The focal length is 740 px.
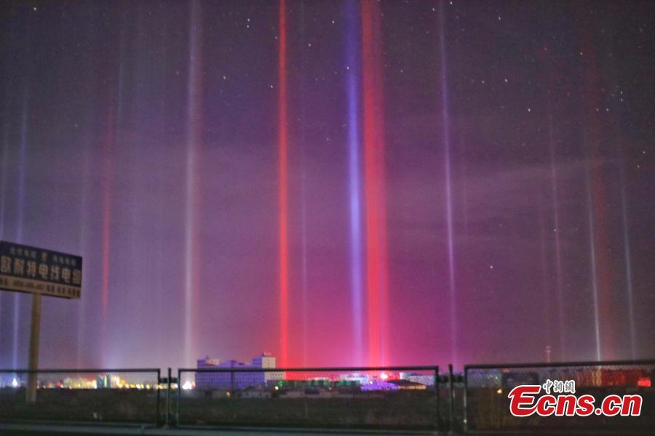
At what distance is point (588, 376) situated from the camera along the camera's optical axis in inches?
412

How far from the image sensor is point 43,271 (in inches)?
1228

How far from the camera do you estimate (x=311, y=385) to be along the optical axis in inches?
504

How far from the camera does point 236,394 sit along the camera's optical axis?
45.1ft

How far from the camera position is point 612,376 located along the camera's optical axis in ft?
34.3

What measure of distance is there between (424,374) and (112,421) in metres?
6.27

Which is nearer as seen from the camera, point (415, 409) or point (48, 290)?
point (415, 409)

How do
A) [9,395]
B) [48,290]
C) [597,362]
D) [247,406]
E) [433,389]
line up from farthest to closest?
[48,290], [9,395], [247,406], [433,389], [597,362]

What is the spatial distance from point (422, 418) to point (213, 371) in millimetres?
3737

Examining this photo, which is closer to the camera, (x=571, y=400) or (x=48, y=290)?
(x=571, y=400)

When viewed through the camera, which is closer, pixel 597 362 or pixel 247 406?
pixel 597 362

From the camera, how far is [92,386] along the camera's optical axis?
1698cm

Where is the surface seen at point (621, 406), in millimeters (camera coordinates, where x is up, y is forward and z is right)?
(-2660, 10445, 4147)

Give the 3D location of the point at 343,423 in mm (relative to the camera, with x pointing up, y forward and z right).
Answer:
(-3505, 12641, 267)

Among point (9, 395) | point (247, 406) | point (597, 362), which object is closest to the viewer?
point (597, 362)

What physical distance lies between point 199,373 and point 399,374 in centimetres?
370

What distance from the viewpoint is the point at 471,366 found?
11.1m

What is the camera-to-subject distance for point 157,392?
13250mm

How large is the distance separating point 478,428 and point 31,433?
25.5 feet

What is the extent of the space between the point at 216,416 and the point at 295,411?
67.8 inches

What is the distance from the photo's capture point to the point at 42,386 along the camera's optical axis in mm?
16547

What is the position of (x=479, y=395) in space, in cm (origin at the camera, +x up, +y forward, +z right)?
(-270, 1126, 230)

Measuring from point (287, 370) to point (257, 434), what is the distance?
3.79ft
